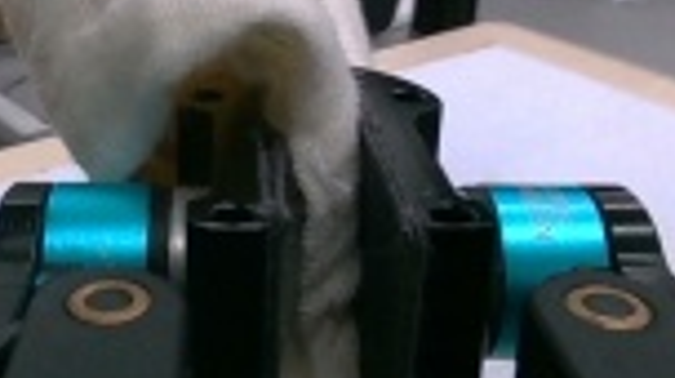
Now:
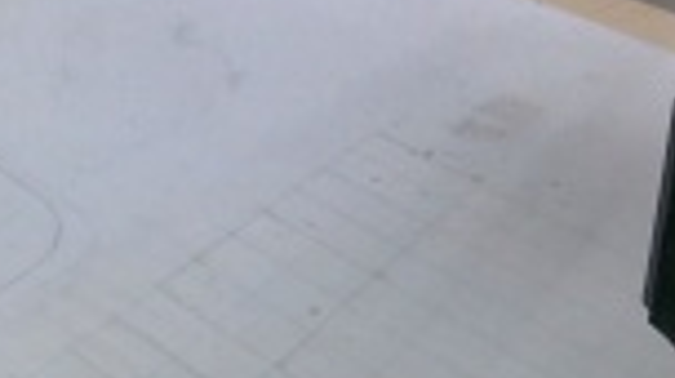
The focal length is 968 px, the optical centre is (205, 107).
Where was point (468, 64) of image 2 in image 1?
out of view
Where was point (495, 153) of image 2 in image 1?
out of view
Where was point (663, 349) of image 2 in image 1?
out of view
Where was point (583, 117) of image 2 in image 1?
out of view
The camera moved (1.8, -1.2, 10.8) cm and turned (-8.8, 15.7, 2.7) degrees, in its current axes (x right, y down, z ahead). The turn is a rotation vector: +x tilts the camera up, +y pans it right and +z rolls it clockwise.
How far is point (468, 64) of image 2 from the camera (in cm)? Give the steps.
Same point in image 1: out of view, so can't triangulate
Depth ≈ 46.7 cm
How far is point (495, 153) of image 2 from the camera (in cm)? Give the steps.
Same point in image 1: out of view, so can't triangulate
Depth ≈ 40.2 cm
